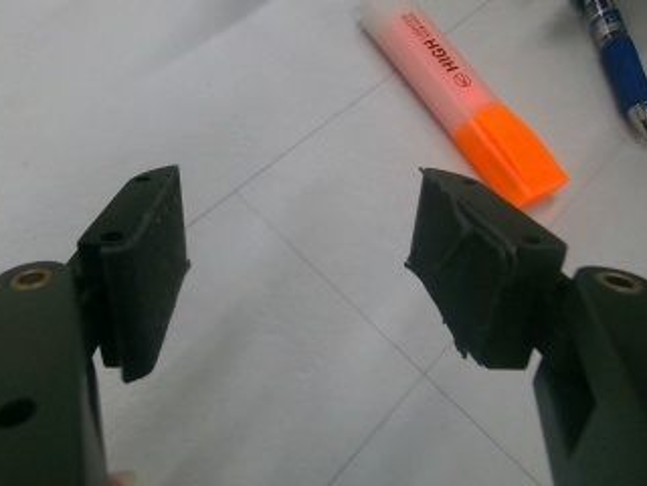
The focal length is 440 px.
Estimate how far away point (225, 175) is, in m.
0.171
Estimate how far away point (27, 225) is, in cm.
15.7
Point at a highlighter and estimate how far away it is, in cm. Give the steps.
Position in the image: (461, 96)
Opposite edges: (435, 118), (479, 79)
Apparent size = sqrt((479 - 435)^2 + (118 - 79)^2) = 59 px
True size: about 2.3 cm
Distance from the camera = focal length * true size / apparent size = 440 * 2.3 / 59 = 17.2 cm
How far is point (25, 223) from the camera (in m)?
0.157
